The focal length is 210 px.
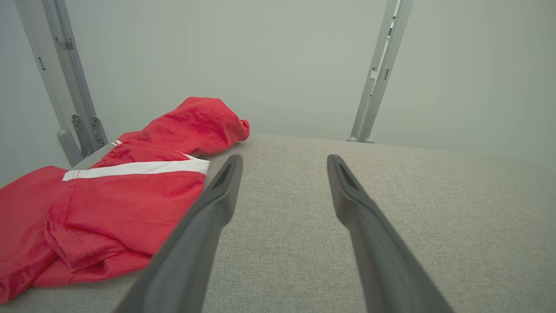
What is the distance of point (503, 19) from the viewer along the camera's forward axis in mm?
613

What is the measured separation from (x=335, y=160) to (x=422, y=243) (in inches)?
9.13

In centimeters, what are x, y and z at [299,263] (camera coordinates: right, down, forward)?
(2.4, 11.7, 21.5)

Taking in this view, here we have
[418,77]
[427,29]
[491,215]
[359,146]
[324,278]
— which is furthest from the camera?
[418,77]

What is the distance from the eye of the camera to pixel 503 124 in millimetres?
774

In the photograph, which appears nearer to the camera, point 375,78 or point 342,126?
point 375,78

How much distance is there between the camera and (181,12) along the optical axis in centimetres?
61.0

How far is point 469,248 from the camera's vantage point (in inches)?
9.61

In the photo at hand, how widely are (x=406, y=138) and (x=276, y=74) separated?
21.82 inches

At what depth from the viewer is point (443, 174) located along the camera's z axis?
383mm

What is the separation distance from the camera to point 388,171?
0.38 metres

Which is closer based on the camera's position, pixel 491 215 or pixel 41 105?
pixel 491 215

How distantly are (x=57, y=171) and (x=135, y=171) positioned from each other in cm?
11.1

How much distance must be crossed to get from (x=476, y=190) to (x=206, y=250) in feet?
1.53

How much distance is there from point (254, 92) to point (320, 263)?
2.001 feet

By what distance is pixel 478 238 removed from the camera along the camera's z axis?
0.26m

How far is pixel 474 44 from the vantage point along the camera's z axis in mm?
652

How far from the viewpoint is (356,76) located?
0.71 meters

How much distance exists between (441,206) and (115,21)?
91.5 centimetres

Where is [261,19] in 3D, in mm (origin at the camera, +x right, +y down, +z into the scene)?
(-44, -382, 624)

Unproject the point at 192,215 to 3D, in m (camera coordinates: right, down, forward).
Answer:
(-0.027, 0.022, 0.069)

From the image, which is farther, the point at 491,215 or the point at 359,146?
the point at 359,146

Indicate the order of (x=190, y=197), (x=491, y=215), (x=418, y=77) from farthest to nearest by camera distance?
(x=418, y=77) > (x=491, y=215) > (x=190, y=197)
